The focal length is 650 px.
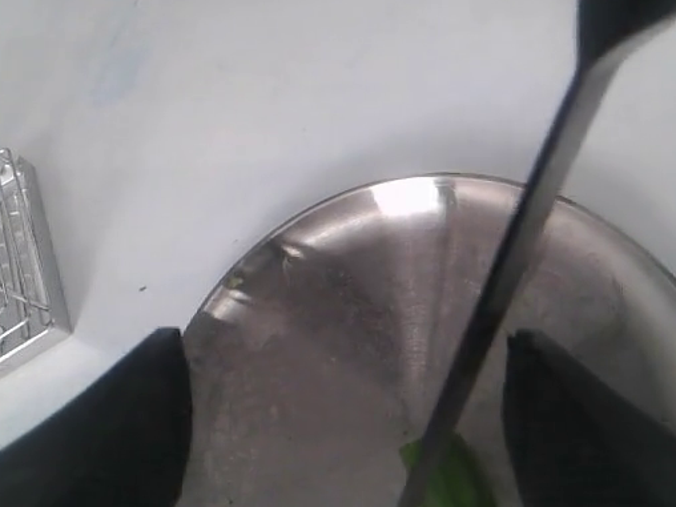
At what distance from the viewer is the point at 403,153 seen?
0.376 meters

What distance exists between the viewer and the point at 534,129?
35.2cm

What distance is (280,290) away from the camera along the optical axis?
1.152 ft

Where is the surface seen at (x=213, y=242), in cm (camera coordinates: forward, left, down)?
(38.9, 7.4, -0.6)

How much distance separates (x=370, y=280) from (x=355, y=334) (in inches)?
1.18

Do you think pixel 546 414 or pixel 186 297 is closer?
pixel 546 414

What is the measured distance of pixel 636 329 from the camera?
0.942 feet

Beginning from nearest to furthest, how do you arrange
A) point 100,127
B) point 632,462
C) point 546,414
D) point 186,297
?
point 632,462, point 546,414, point 186,297, point 100,127

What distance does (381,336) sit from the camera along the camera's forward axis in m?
0.328

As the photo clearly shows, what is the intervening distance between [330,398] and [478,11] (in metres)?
0.257

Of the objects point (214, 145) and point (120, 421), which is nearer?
point (120, 421)

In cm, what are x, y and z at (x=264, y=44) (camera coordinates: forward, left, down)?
(45.8, 5.3, -14.9)

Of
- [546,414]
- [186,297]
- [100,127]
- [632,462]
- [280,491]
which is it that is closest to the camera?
[632,462]

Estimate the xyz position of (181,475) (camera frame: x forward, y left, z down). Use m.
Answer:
(0.116, 0.027, 0.038)

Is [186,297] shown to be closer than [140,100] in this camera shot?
Yes

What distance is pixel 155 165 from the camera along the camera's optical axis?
0.435 m

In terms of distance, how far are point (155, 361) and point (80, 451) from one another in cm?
2.4

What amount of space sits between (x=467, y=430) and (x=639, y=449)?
22.2 cm

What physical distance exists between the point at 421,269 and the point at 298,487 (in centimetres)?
11.8

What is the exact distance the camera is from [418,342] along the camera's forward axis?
1.049 ft

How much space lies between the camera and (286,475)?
312 mm

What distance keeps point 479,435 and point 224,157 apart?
0.232 m

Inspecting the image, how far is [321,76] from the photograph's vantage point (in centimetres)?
42.6
